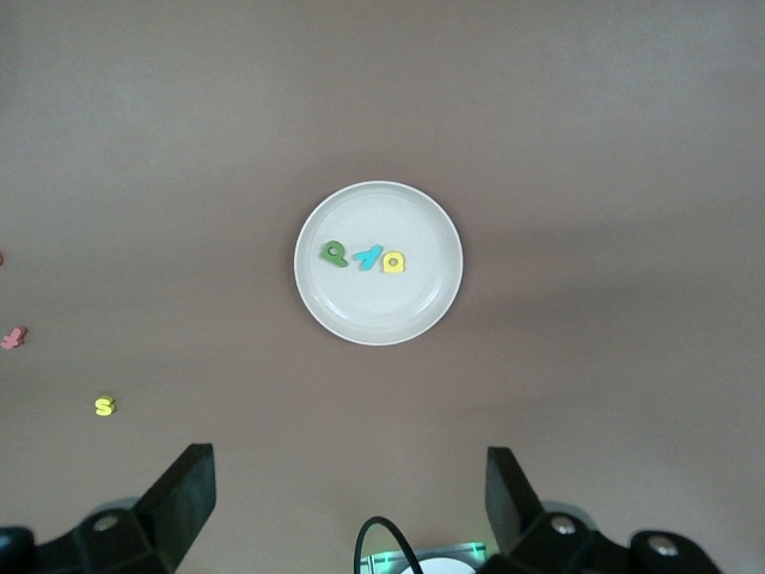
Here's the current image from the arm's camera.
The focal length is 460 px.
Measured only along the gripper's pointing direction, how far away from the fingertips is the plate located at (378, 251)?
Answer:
40.2 cm
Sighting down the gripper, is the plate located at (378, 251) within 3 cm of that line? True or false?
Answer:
false
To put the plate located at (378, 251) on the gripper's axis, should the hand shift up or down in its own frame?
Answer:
up
